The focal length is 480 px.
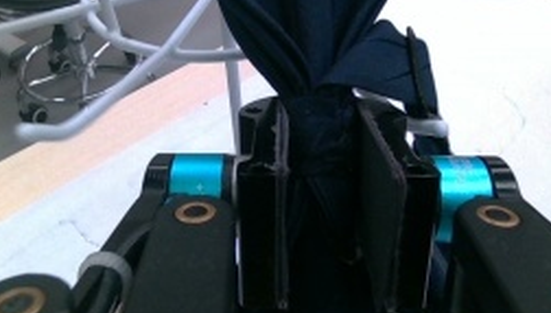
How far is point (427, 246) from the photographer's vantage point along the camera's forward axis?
8.1cm

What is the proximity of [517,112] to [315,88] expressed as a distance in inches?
14.39

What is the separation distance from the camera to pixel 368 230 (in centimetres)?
9.3

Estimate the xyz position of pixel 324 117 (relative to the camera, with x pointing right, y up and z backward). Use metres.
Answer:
(0.010, 0.009, -0.101)

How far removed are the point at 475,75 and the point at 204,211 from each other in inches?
16.68

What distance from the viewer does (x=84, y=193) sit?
351 mm

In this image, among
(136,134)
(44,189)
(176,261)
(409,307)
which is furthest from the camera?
(136,134)

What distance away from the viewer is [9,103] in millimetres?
1335

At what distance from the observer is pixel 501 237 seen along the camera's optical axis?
0.067m

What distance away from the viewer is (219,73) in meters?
0.457

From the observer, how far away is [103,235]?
0.328 metres

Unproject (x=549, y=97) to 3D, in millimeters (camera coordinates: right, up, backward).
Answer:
(246, 53, -421)

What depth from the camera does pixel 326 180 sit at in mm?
98

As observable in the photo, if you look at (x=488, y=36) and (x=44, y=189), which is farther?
(x=488, y=36)

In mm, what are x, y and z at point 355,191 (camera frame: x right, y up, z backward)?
(16, -7, -99)

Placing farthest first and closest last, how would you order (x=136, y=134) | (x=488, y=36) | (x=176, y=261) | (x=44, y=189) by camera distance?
1. (x=488, y=36)
2. (x=136, y=134)
3. (x=44, y=189)
4. (x=176, y=261)

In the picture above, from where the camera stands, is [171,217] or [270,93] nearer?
[171,217]

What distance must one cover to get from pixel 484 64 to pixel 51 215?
39.7 cm

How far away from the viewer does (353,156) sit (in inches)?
3.93

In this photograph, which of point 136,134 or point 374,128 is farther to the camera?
point 136,134

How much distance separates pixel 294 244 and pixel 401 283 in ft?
0.075

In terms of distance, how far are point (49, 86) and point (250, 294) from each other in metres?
1.403
